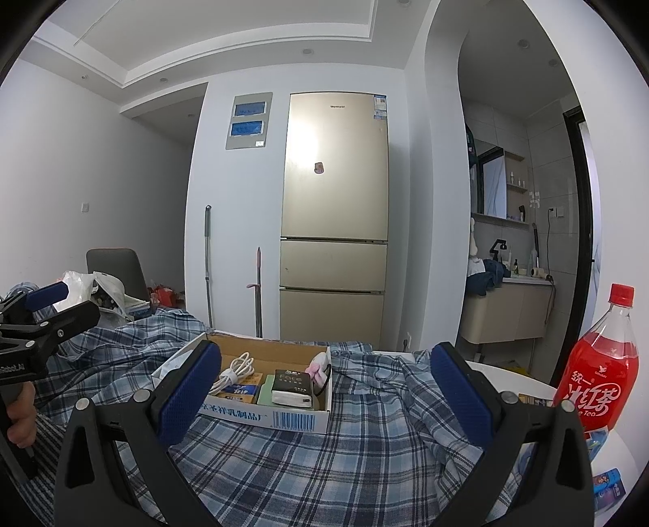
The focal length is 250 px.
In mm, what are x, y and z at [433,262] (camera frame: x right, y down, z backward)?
(584, -44, -1246)

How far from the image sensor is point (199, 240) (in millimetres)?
1751

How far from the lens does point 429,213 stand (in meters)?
1.271

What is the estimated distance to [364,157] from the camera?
113.2 cm

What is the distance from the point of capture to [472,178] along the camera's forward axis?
1.596 meters

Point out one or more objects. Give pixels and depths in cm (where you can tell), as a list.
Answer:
- white cable (237, 371)
- dark tissue pack (292, 387): 27.4 cm
- blue plaid cloth (345, 466): 20.0 cm
- white table (523, 381): 32.5 cm
- shallow cardboard box (260, 416): 25.1 cm
- red iced-tea bottle (600, 377)

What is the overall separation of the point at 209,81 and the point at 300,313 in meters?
2.155

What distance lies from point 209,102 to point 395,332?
243.8cm

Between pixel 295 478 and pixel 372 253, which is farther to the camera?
pixel 372 253

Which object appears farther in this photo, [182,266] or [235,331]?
[182,266]

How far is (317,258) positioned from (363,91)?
141.6cm

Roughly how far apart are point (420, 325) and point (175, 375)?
1428 millimetres

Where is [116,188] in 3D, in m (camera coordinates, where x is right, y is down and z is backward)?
(-2.374, -0.937, -1.996)

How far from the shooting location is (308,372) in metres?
0.326

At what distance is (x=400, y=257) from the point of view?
169.5 centimetres

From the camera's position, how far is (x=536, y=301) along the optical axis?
118.1cm

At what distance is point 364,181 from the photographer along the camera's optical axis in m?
1.147

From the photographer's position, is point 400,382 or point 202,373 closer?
point 202,373
